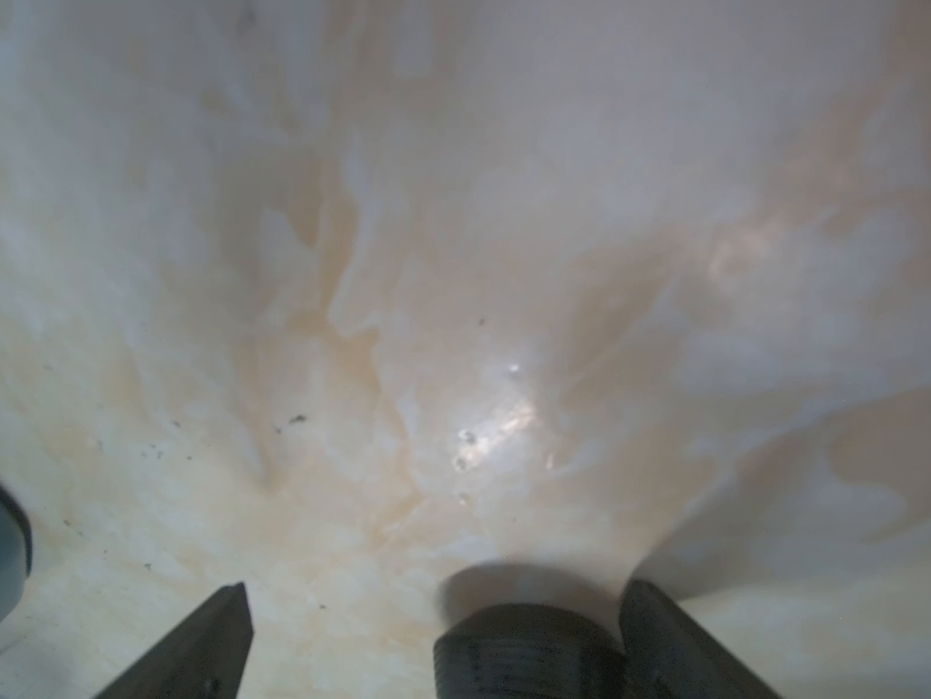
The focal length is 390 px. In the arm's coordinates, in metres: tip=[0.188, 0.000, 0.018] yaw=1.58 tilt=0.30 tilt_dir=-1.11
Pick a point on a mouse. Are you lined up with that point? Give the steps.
Mouse: at (529, 647)
Going straight down, the gripper lands at: (451, 554)
Offset right in the image: about 0.022 m
Offset up in the image: about -0.011 m
Image right, in the arm's axes = (cos(yaw), sin(yaw)) = (cos(1.58), sin(1.58)) = (-0.009, 1.000)
Image up, in the arm's axes = (-sin(yaw), cos(yaw)) = (-1.000, -0.009)
Move = offset right * image right + offset up * image up = 0.022 * (-0.009, 1.000) + (-0.011) * (-1.000, -0.009) = (0.011, 0.022) m
New position = tip + move = (0.188, 0.000) + (0.011, 0.022) = (0.199, 0.022) m
Length of the move = sqrt(0.011^2 + 0.022^2) = 0.025 m
Lined up (within 0.02 m)? 0.025 >= 0.02, so no
